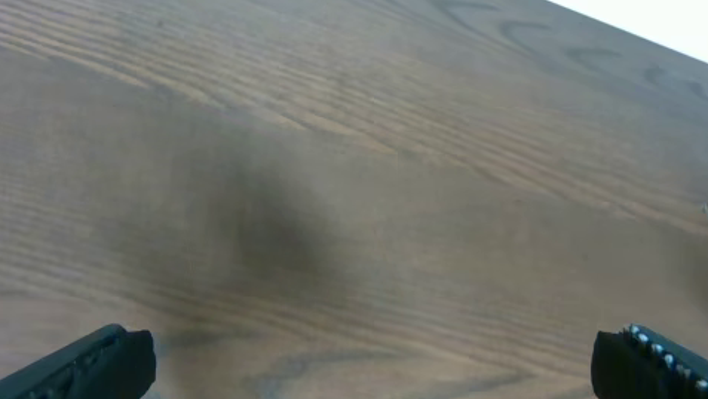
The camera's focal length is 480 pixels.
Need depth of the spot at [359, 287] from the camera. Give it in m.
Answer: 0.38 metres
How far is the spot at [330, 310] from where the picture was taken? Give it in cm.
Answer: 36 centimetres
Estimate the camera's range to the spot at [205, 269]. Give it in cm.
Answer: 35 centimetres
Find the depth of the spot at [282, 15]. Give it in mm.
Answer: 494 millimetres
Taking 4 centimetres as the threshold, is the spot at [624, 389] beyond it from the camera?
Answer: Yes
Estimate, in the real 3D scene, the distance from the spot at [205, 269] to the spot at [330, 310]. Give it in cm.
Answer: 9 centimetres
